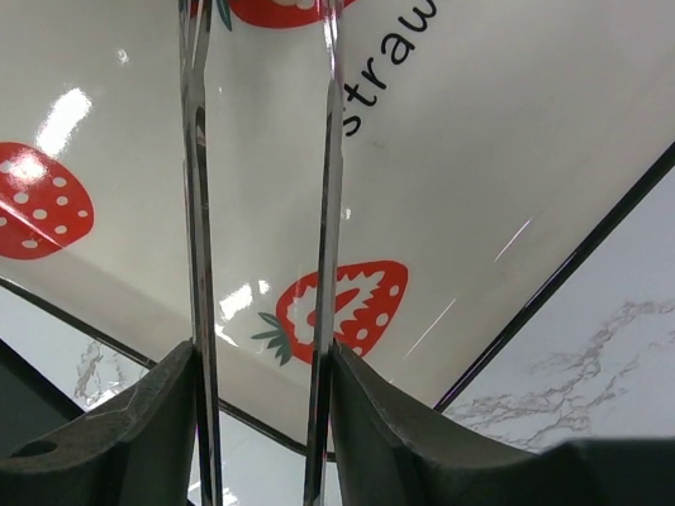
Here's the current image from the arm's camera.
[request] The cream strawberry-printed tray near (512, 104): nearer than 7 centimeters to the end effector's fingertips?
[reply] No.
